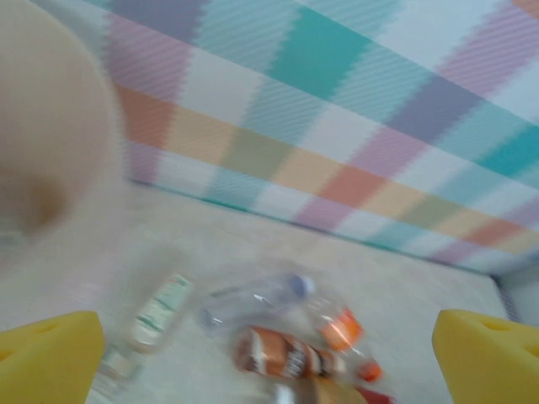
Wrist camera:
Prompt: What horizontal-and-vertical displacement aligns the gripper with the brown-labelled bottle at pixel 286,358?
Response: 2.8 cm right, then 28.9 cm down.

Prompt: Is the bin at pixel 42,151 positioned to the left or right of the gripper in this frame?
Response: Left.

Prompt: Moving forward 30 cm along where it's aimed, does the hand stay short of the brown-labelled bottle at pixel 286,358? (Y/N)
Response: N.

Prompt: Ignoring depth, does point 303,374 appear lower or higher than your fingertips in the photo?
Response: Lower.

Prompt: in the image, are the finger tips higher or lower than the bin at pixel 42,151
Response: Lower.

